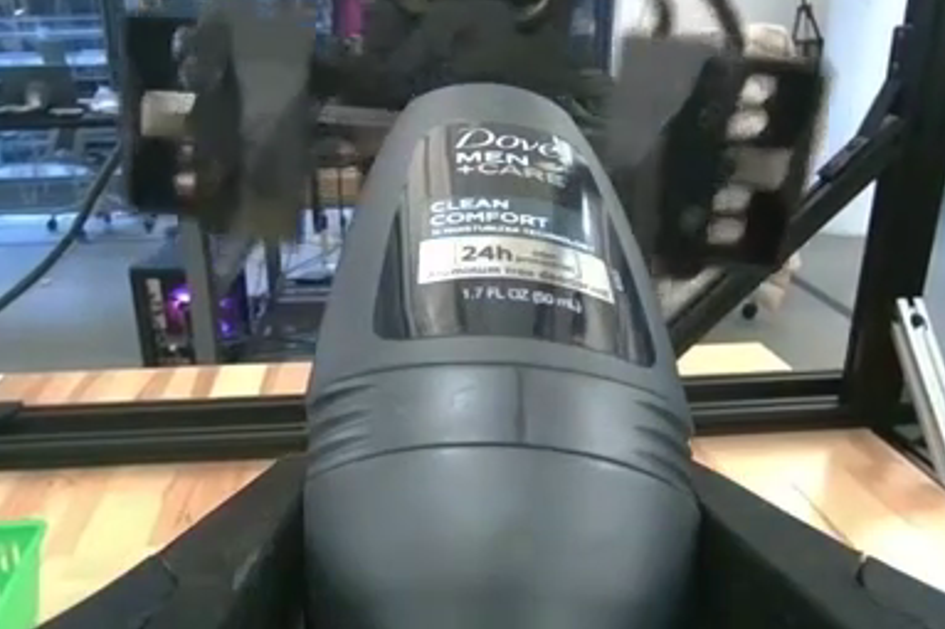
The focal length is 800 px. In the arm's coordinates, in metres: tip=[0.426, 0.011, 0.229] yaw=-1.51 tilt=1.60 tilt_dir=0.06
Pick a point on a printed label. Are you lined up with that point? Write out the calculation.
Printed label: pixel (504, 233)
Spot straight below the gripper: (493, 489)
Gap right in the image ≈ 0.001 m
Gap up in the image ≈ -0.002 m
Image right, in the arm's axes = (cos(yaw), sin(yaw)) = (cos(-1.51), sin(-1.51)) = (0.061, -0.998)
Image up, in the arm's axes = (-sin(yaw), cos(yaw)) = (0.998, 0.061)
Move = gap right × image right + gap up × image up = 0.001 × (0.061, -0.998) + (-0.002) × (0.998, 0.061) = (-0.002, -0.001) m
Goal = tip + move = (0.426, 0.011) + (-0.002, -0.001) = (0.424, 0.010) m
Length of the move = √((-0.002)² + (-0.001)²) = 0.002 m
Lined up (within 0.02 m)? 0.002 < 0.02, so yes
